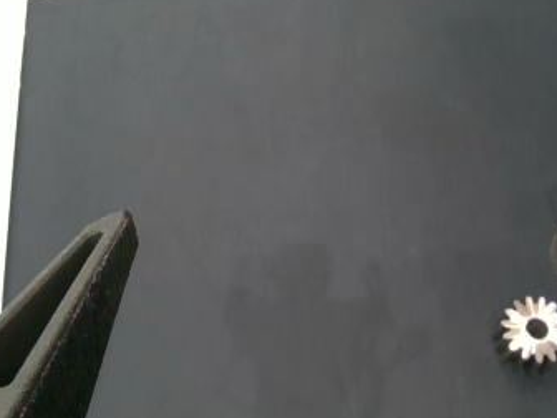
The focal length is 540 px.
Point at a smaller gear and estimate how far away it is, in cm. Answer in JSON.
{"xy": [537, 327], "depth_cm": 40.3}
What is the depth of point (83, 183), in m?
0.52
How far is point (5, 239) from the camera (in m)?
0.49
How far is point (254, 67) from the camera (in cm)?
56.3
